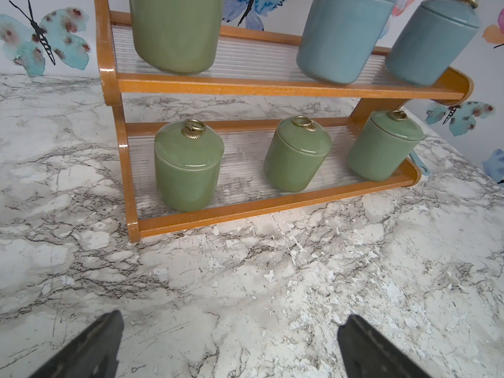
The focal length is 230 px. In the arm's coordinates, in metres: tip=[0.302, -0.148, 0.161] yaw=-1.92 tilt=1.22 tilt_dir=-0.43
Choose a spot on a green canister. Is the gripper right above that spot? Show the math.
Green canister: pixel (389, 136)
Going straight down, the gripper lands at: (192, 374)
Gap right in the image ~ 0.253 m
Gap up in the image ~ 0.258 m
Image right, in the arm's axes = (cos(yaw), sin(yaw)) = (cos(-1.92), sin(-1.92)) = (-0.342, -0.940)
Image up, in the arm's axes = (-sin(yaw), cos(yaw)) = (0.940, -0.342)
Move = gap right * image right + gap up * image up = 0.253 * (-0.342, -0.940) + 0.258 * (0.940, -0.342) = (0.156, -0.326) m
Target = tip + move = (0.302, -0.148) + (0.156, -0.326) = (0.458, -0.474) m
Distance to move = sqrt(0.156**2 + (-0.326)**2) = 0.361 m
Lined up (within 0.02 m)? 0.361 >= 0.02, so no
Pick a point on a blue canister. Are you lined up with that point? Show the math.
Blue canister: pixel (353, 6)
Going straight down, the gripper lands at: (192, 374)
Gap right in the image ~ 0.096 m
Gap up in the image ~ 0.223 m
Image right, in the arm's axes = (cos(yaw), sin(yaw)) = (cos(-1.92), sin(-1.92)) = (-0.342, -0.940)
Image up, in the arm's axes = (-sin(yaw), cos(yaw)) = (0.940, -0.342)
Move = gap right * image right + gap up * image up = 0.096 * (-0.342, -0.940) + 0.223 * (0.940, -0.342) = (0.177, -0.167) m
Target = tip + move = (0.302, -0.148) + (0.177, -0.167) = (0.479, -0.315) m
Distance to move = sqrt(0.177**2 + (-0.167)**2) = 0.243 m
Lined up (within 0.02 m)? 0.243 >= 0.02, so no
